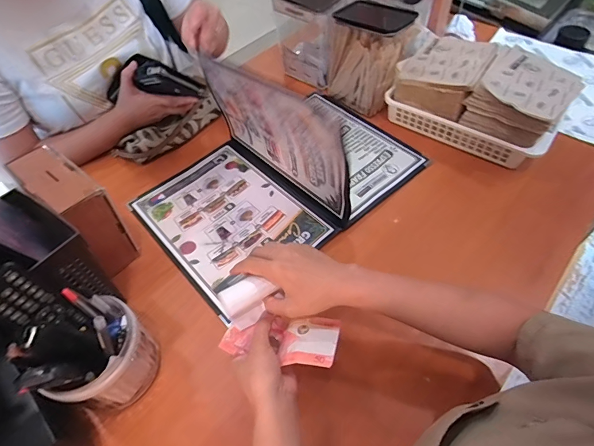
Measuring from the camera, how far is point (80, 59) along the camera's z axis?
2.189 feet

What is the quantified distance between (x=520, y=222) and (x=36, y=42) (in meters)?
0.865

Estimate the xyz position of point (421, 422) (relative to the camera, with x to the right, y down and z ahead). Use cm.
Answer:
(15.0, 24.1, 45.6)

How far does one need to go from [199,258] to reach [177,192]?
0.518 feet

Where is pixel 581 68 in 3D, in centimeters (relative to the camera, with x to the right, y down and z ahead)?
(64.9, -35.2, 86.3)

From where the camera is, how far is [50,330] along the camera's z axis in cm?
40.6

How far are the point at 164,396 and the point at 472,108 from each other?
2.160 ft

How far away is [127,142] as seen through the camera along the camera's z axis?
0.742 metres

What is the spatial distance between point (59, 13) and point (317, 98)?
49.0 centimetres

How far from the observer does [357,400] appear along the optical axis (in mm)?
474

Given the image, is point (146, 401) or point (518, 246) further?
point (518, 246)

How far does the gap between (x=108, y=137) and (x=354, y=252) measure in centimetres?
51.1

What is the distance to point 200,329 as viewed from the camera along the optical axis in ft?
1.752

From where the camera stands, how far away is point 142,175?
28.22 inches

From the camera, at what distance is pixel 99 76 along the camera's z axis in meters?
0.668

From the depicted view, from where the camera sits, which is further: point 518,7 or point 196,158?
point 518,7

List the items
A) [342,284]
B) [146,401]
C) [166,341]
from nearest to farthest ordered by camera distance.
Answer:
[342,284] → [146,401] → [166,341]

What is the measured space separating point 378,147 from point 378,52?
0.557 ft

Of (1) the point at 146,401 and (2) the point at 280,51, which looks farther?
(2) the point at 280,51

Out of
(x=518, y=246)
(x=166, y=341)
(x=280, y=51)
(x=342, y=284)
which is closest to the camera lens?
(x=342, y=284)

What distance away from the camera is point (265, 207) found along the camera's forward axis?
65.1 centimetres

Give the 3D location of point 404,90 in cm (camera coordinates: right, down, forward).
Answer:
(20.5, -25.2, 71.9)

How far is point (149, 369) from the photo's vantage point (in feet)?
1.565
